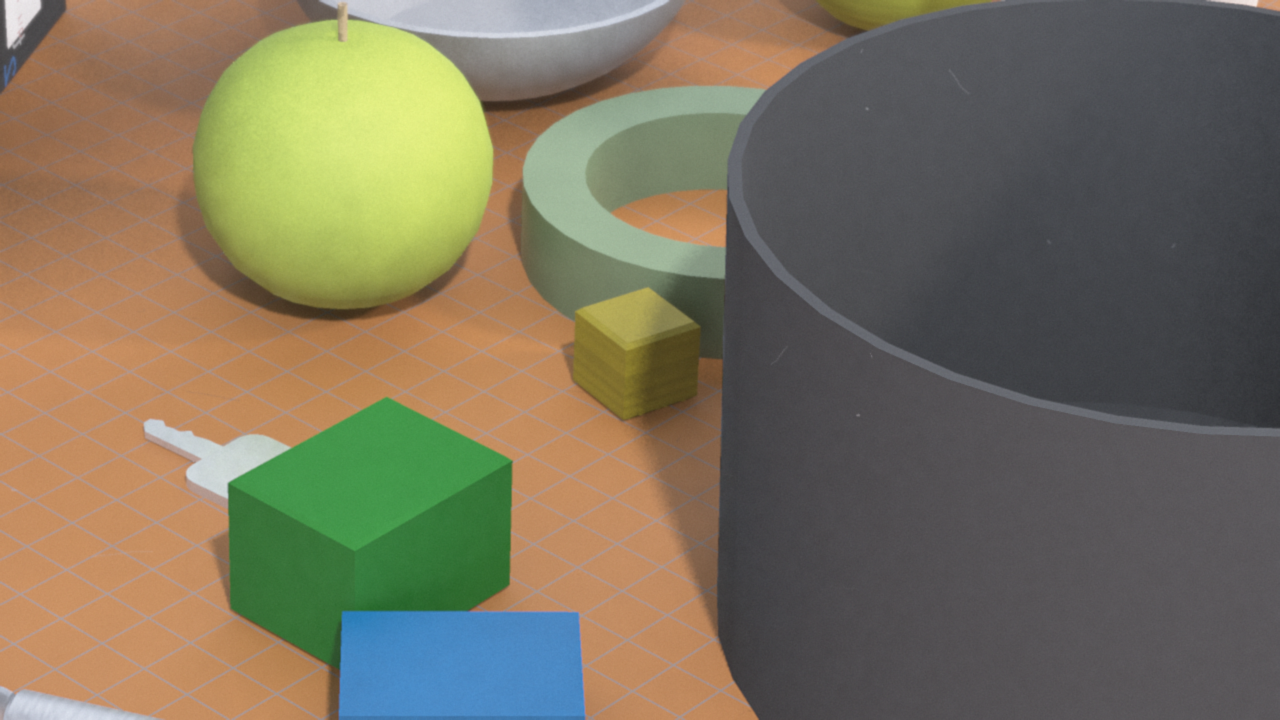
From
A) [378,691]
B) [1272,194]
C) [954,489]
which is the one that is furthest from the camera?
[1272,194]

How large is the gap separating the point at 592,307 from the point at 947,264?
3.60 inches

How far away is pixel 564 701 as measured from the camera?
32.34 inches

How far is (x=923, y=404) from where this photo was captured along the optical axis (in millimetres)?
767

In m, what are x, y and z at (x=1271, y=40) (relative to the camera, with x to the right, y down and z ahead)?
(0.151, -0.076, 0.913)

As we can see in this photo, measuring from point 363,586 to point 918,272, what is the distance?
0.562ft

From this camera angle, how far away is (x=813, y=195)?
2.942ft

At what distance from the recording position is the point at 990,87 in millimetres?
919

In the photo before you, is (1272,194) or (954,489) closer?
(954,489)

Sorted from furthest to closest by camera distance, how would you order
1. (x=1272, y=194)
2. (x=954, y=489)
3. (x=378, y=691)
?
1. (x=1272, y=194)
2. (x=378, y=691)
3. (x=954, y=489)

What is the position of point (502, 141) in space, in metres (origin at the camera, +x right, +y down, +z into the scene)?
(-0.039, -0.062, 1.088)

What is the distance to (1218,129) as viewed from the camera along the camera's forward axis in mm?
928

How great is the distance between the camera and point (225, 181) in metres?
0.970

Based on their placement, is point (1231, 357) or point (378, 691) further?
point (1231, 357)

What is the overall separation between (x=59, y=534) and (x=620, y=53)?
257 millimetres

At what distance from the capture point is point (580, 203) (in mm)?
1008

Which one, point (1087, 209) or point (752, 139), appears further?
point (1087, 209)

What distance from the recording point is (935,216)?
0.930 m

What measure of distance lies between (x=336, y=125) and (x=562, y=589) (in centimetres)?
14.2

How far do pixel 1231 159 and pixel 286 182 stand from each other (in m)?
0.235

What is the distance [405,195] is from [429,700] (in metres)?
0.184

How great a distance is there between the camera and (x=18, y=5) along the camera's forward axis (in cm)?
110.5

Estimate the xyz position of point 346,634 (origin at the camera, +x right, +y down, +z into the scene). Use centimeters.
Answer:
(-6.4, 6.0, 84.0)
